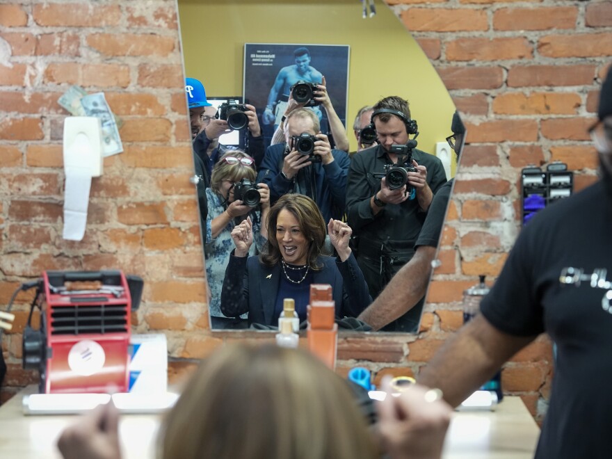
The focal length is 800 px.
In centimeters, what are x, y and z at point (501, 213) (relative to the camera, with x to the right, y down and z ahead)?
(64, -5, 261)

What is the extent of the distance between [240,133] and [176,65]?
0.30 metres

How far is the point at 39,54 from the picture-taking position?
260cm

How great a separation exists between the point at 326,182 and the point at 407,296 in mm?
464

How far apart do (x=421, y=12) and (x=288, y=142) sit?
0.60 meters

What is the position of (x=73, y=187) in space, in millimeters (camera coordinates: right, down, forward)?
(-745, -135, 2559)

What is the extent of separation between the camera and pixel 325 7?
2.58 meters

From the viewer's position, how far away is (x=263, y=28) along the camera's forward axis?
2592 mm

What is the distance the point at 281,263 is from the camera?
264 centimetres

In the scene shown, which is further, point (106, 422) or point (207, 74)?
point (207, 74)

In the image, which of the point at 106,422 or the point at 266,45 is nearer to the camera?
the point at 106,422

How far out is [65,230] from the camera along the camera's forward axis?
2576 millimetres

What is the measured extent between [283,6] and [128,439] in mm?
1419

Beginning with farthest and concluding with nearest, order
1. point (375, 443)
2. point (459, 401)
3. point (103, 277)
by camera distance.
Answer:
point (103, 277), point (459, 401), point (375, 443)

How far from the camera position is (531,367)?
8.73 feet

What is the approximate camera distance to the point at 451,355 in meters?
1.70

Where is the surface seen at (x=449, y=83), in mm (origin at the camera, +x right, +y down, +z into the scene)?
(462, -469, 2572)

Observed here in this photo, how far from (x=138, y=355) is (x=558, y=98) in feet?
5.09

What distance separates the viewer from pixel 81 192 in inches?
101

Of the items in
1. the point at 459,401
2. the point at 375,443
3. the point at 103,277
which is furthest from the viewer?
the point at 103,277

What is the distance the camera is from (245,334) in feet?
8.72

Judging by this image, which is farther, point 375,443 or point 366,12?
point 366,12

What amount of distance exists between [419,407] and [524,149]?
160cm
